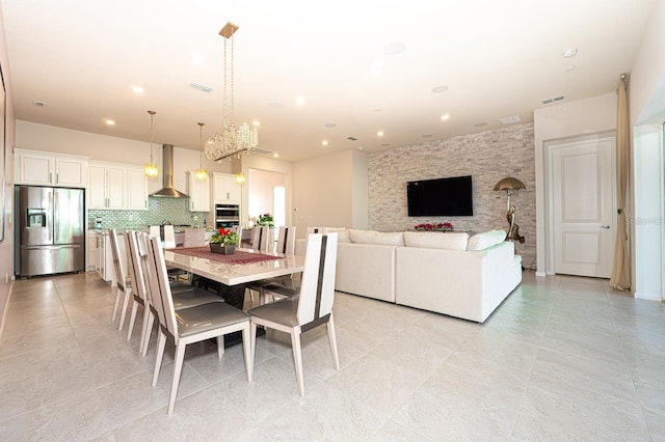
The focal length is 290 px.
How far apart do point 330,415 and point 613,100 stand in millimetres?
5972

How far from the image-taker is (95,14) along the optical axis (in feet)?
8.45

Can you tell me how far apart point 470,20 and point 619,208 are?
3462 millimetres

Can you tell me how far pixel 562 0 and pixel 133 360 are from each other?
15.2ft

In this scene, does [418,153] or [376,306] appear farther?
[418,153]

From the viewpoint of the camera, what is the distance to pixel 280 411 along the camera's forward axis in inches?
64.3

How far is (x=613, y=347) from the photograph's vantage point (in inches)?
93.9

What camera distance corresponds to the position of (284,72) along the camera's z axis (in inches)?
143

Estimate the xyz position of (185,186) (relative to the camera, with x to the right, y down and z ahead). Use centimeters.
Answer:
(-376, -89, 740)

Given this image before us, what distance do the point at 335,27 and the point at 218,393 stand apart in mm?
3210

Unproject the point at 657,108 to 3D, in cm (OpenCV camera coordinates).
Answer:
(356, -124, 317)

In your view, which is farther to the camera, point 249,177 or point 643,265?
point 249,177

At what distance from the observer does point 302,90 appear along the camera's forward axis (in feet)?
13.7

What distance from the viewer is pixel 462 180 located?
21.7 ft

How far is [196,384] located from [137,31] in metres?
3.22

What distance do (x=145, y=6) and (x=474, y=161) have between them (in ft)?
20.8

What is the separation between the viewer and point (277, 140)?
674cm

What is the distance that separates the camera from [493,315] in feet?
10.3

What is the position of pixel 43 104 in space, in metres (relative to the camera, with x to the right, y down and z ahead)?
(-4.53, -1.83, 4.53)

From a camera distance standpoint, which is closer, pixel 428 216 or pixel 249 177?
pixel 428 216

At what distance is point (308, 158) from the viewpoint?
8.70 m

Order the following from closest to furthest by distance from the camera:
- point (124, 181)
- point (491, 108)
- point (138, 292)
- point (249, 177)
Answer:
1. point (138, 292)
2. point (491, 108)
3. point (124, 181)
4. point (249, 177)

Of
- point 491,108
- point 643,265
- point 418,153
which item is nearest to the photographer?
point 643,265
